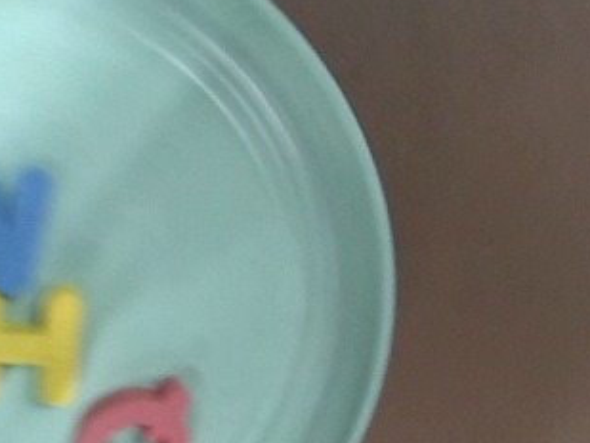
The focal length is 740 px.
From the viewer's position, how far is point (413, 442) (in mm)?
242

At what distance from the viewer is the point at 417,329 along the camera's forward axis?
232mm

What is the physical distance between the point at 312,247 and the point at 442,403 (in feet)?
0.251

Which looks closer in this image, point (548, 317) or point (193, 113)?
point (193, 113)

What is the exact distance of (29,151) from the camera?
7.00 inches

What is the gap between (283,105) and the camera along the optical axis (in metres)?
0.184

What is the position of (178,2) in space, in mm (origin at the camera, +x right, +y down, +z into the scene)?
(-27, -49, 169)

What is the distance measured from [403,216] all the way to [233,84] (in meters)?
0.067

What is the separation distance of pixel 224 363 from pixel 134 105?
0.076m

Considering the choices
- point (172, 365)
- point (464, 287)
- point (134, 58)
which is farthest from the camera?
point (464, 287)

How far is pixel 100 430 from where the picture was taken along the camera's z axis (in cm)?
19.6

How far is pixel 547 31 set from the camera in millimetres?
223

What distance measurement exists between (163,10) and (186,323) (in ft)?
0.270

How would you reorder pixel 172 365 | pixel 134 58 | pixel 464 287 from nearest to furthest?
pixel 134 58 → pixel 172 365 → pixel 464 287

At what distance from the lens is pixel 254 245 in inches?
7.96

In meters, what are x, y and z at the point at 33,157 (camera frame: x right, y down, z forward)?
(-0.065, -0.016, 0.179)

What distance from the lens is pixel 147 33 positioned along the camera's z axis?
176 millimetres

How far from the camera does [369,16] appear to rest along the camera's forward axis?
0.204m

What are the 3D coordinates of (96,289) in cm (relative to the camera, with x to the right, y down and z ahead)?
(-5.3, 1.8, 19.1)

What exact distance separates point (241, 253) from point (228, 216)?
0.011 meters

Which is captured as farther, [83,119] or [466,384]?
[466,384]

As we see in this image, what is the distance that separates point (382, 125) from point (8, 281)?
0.109m

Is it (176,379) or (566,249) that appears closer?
(176,379)
